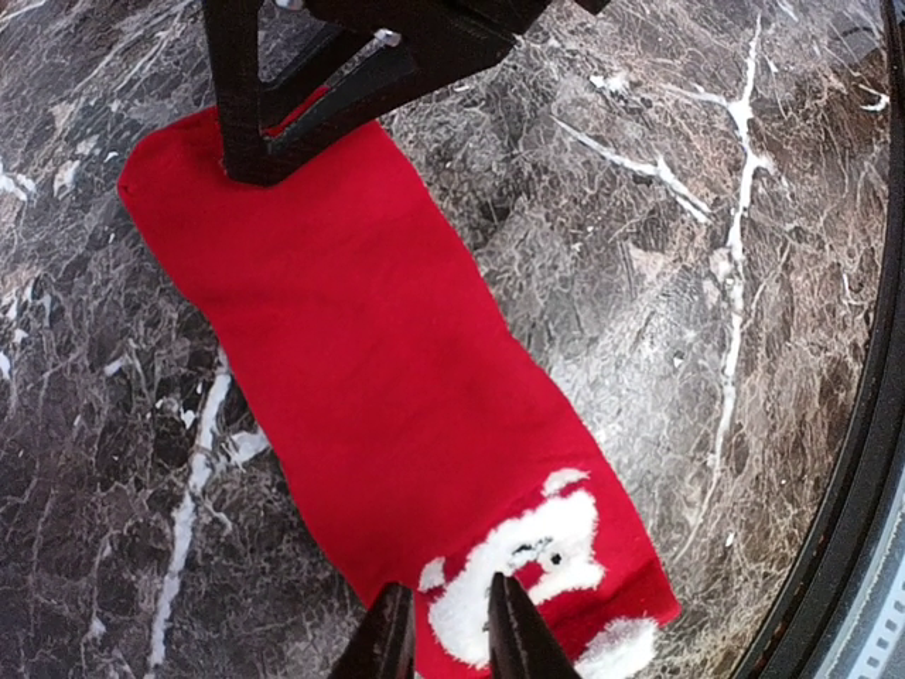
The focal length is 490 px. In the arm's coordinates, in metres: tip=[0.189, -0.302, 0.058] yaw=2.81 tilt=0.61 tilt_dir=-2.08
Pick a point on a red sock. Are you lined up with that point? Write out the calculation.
Red sock: at (441, 466)
Going straight down, the gripper lands at: (432, 551)
Offset right in the picture ~ 0.003 m
Offset up in the picture ~ 0.025 m
Picture right, in the arm's axes = (cos(yaw), sin(yaw)) = (cos(2.81), sin(2.81)) = (-0.946, 0.326)
Picture up, in the arm's axes = (-sin(yaw), cos(yaw)) = (-0.326, -0.946)
Move = offset right * picture right + offset up * picture up = 0.003 * (-0.946, 0.326) + 0.025 * (-0.326, -0.946) = (-0.011, -0.023) m
Target = tip + move = (0.189, -0.302) + (-0.011, -0.023) = (0.178, -0.325) m
Length of the move = sqrt((-0.011)**2 + (-0.023)**2) = 0.025 m
Lined up (within 0.02 m)? 0.025 >= 0.02, so no
